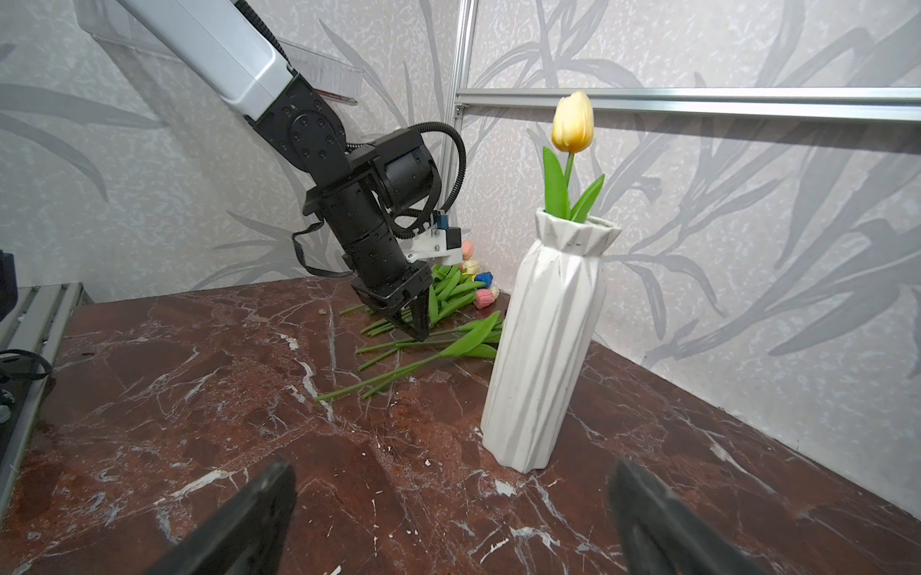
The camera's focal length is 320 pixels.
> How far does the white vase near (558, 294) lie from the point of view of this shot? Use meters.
Somewhere near 0.272 meters.
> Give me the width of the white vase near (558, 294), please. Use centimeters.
About 7.8 centimeters.
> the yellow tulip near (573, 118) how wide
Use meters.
The yellow tulip near (573, 118): about 0.032 meters.
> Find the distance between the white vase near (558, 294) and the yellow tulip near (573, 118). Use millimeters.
Roughly 140 millimeters in a straight line.
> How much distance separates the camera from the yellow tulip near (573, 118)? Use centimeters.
Roughly 27.3 centimeters.
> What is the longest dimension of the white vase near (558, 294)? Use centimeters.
Looks like 23.8 centimeters.
